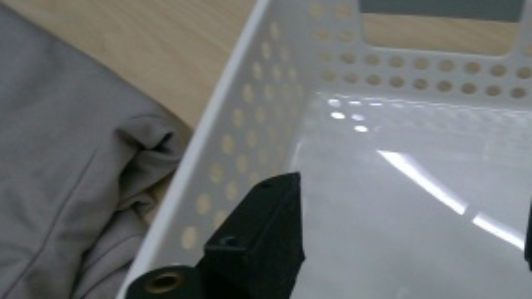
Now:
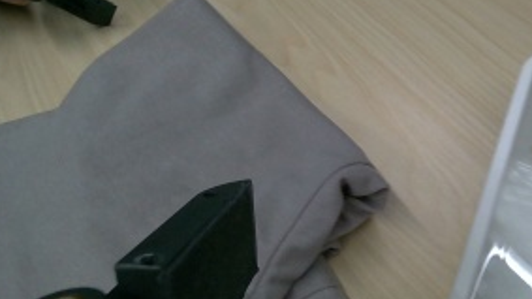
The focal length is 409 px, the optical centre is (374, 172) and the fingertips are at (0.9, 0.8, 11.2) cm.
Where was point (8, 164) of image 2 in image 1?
out of view
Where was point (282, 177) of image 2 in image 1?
[82, 147]
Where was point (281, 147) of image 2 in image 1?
[86, 123]
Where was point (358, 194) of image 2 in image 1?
[149, 145]
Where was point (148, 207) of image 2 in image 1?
out of view
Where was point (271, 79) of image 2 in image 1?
[79, 65]
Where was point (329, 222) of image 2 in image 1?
[114, 172]
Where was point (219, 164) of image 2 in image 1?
[18, 150]
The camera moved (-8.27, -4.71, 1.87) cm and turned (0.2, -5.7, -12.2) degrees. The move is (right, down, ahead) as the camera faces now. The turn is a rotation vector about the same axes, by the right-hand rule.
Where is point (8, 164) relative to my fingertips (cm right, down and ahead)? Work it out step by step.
Match in image 1: out of view, so can't triangulate
Estimated depth ≈ 22.9 cm
Right of the camera ≈ -20.7 cm
Down from the camera ≈ -0.4 cm
Offset = (right, down, depth) - fingertips = (-20.7, -0.4, 22.9) - (0.9, 0.8, 11.2) = (-21.6, -1.2, 11.7) cm
Between the fingers? no
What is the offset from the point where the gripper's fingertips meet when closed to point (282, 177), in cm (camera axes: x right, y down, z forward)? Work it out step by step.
Match in image 1: (82, 147)
Lens distortion: small
Without the rotation = (82, 147) rotated by (-0.2, 5.7, 12.2) degrees = (150, 97)
Parallax in x = 150 - 282 = -132 px
Pixels from centre = 150 - 374 = -224 px
Depth = (focal length * move right - pixels from centre * move ahead) / parallax = (409 * (-8.27) - (-224) * 1.87) / (-132) = (-3382.43 - (-418.88)) / (-132) = -2963.55 / (-132) = 22.5 cm
Right of the camera = (x - centre x) * depth / focal length = (282 - 374) * 22.5 / 409 = -5.1 cm
Down from the camera = (y - centre y) * depth / focal length = (177 - 172) * 22.5 / 409 = 0.3 cm
Offset = (right, down, depth) - fingertips = (-5.1, 0.3, 22.5) - (0.9, 0.8, 11.2) = (-6.0, -0.5, 11.3) cm
Between the fingers? no
